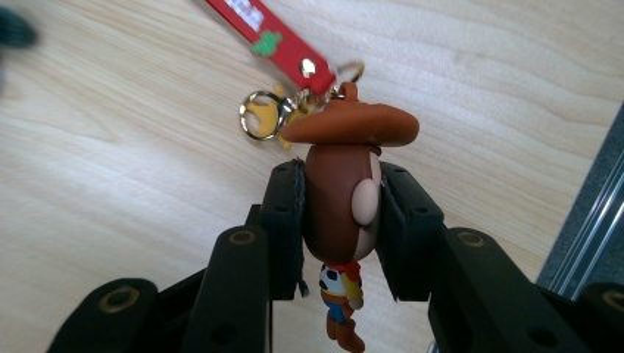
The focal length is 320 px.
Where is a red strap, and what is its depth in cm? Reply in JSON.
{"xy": [247, 15], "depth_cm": 14.6}
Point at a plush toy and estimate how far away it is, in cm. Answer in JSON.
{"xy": [340, 224], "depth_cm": 8.6}
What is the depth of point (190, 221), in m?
0.160
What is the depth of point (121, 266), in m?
0.160
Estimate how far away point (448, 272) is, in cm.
6.8
